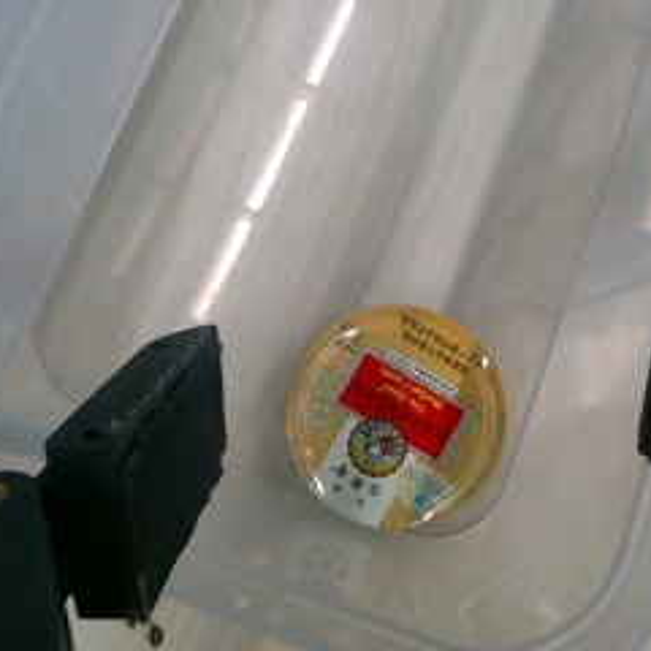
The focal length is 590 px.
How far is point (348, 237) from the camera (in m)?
0.218
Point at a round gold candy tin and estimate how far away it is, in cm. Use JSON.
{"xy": [397, 400], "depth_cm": 18.5}
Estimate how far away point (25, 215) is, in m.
0.215
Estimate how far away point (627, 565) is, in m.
0.207
